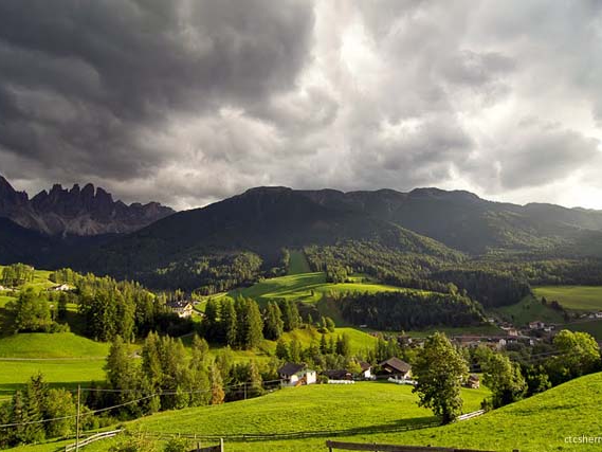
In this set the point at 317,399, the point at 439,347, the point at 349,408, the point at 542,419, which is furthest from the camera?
the point at 317,399

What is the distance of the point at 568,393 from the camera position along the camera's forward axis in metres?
39.3

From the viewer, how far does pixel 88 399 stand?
6988 centimetres

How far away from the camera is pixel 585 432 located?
25209 millimetres

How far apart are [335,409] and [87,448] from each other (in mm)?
31359

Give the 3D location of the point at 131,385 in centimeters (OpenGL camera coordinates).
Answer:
(-3264, -3090, -7286)

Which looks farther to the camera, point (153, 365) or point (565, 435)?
point (153, 365)

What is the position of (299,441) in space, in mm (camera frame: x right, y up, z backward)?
(-57, -21874, -37617)

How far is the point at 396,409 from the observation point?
175 ft

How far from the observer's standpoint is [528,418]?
32877 millimetres

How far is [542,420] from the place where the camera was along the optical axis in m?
31.0

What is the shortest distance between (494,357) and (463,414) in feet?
39.1

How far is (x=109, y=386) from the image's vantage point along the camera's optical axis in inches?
2856

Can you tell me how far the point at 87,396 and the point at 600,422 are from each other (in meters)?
77.4

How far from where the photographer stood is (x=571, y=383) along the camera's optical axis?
45323 mm

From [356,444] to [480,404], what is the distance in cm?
5494

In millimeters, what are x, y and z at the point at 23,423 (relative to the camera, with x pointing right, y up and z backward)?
(-40172, -28735, -55220)

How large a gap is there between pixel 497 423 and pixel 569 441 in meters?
10.4

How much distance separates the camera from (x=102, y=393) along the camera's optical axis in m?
71.1

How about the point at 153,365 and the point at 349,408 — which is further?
the point at 153,365

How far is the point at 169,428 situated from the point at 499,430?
136 ft

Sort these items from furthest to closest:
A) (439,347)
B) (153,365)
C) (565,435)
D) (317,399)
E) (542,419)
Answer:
(153,365)
(317,399)
(439,347)
(542,419)
(565,435)

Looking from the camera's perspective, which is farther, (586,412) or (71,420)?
(71,420)
